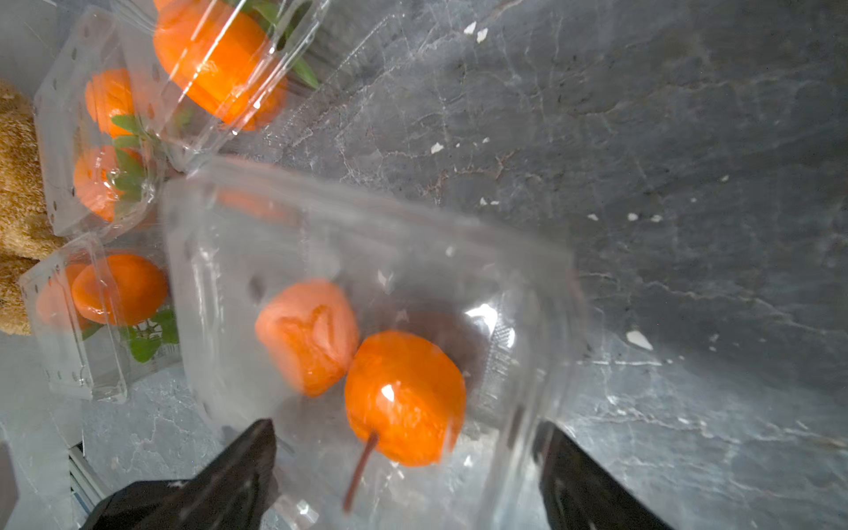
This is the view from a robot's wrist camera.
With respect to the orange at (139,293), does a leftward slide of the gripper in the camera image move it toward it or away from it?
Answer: toward it
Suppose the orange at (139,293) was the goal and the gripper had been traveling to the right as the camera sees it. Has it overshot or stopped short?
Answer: overshot
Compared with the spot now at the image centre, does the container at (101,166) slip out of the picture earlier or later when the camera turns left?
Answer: later
